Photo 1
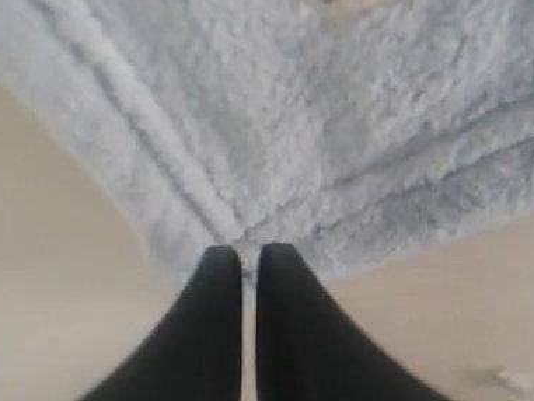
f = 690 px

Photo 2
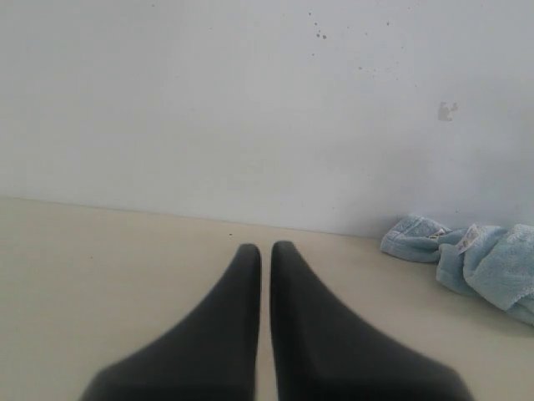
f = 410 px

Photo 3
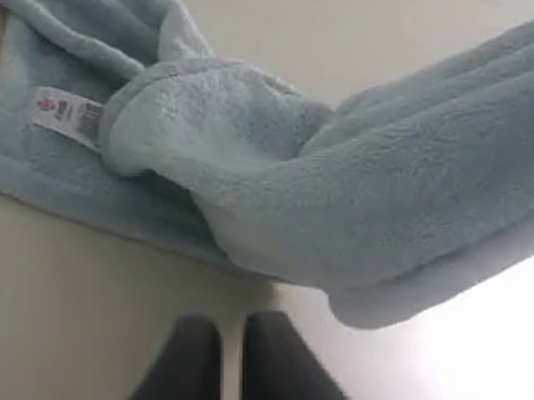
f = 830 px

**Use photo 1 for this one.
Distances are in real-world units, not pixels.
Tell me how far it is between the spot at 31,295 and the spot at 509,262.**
Approximately 4.3 inches.

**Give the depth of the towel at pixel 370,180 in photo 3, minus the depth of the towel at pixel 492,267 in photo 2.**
-5.6 inches.

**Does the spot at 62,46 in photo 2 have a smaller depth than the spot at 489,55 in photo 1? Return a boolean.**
False

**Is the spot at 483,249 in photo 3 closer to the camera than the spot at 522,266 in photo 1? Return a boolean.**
False

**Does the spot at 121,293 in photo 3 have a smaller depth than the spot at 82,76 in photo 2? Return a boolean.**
True

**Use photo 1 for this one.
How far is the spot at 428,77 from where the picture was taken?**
Approximately 4.6 inches.

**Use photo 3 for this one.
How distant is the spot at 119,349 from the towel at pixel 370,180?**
Approximately 5.6 inches.

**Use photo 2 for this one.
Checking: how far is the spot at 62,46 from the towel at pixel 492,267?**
Approximately 26.9 inches.

